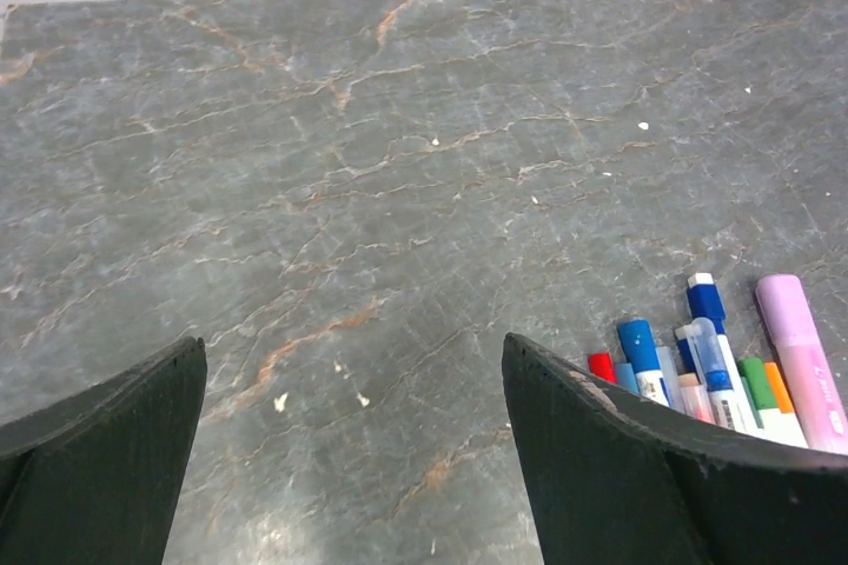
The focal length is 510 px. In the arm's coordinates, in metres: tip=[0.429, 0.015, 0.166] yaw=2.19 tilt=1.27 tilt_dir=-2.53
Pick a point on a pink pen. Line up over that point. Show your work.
Pink pen: pixel (793, 332)
Going straight down, the gripper lands at: (349, 418)
Error right in the image ≈ 0.269 m
Error up in the image ≈ 0.048 m
Image right, in the arm's axes = (cos(yaw), sin(yaw)) = (cos(2.19), sin(2.19)) = (-0.580, 0.814)
Image up, in the arm's axes = (-sin(yaw), cos(yaw)) = (-0.814, -0.580)
Move = error right · image right + error up · image up = 0.269 · (-0.580, 0.814) + 0.048 · (-0.814, -0.580) = (-0.195, 0.191) m
Target = tip + move = (0.429, 0.015) + (-0.195, 0.191) = (0.234, 0.206) m
Distance to move = √((-0.195)² + 0.191²) = 0.273 m
Already lined up (within 0.02 m)? 0.273 ≥ 0.02, so no
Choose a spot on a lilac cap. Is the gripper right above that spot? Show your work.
Lilac cap: pixel (782, 300)
Going straight down, the gripper lands at: (349, 418)
Error right in the image ≈ 0.267 m
Error up in the image ≈ 0.068 m
Image right, in the arm's axes = (cos(yaw), sin(yaw)) = (cos(2.19), sin(2.19)) = (-0.580, 0.814)
Image up, in the arm's axes = (-sin(yaw), cos(yaw)) = (-0.814, -0.580)
Move = error right · image right + error up · image up = 0.267 · (-0.580, 0.814) + 0.068 · (-0.814, -0.580) = (-0.210, 0.178) m
Target = tip + move = (0.429, 0.015) + (-0.210, 0.178) = (0.219, 0.193) m
Distance to move = √((-0.210)² + 0.178²) = 0.275 m
Lined up (within 0.02 m)? 0.275 ≥ 0.02, so no
